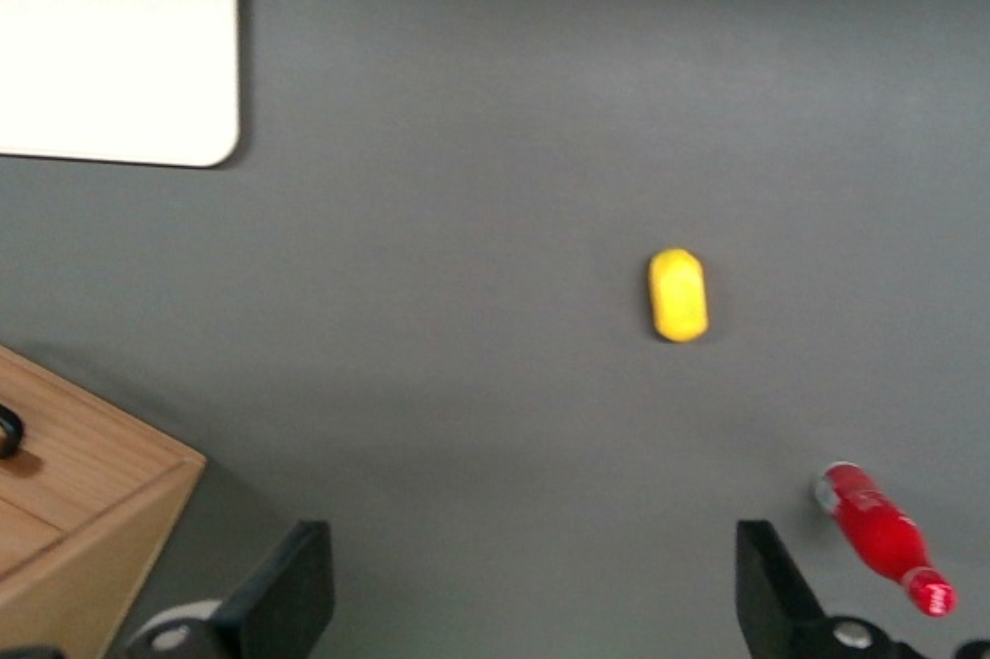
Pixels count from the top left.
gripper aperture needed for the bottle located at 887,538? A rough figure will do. About 0.05 m across.
